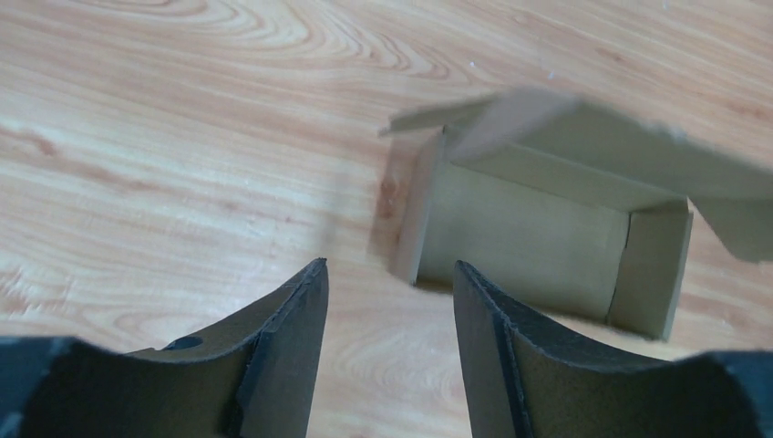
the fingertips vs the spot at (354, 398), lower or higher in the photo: higher
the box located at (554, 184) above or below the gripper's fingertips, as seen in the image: above
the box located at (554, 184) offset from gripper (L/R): right 11.6cm
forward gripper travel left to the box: 11.9cm
